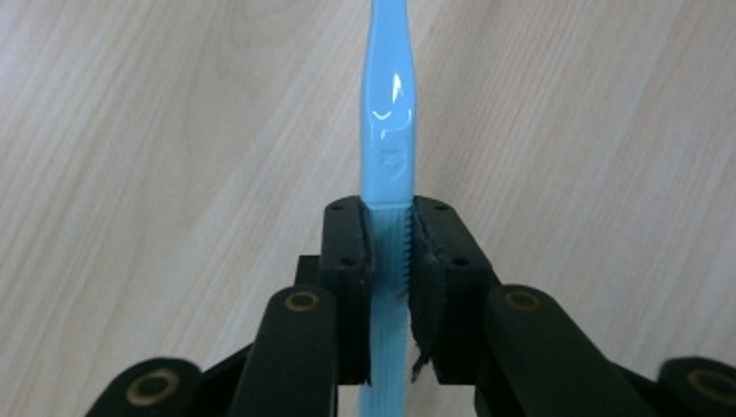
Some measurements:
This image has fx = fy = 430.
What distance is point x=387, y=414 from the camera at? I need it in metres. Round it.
roughly 0.10 metres
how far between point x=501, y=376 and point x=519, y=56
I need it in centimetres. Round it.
roughly 13 centimetres
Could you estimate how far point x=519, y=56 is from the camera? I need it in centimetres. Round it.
roughly 16 centimetres
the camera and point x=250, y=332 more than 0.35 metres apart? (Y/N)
N
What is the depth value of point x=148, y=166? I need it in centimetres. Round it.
roughly 17 centimetres
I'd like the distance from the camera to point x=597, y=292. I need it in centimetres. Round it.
roughly 16 centimetres
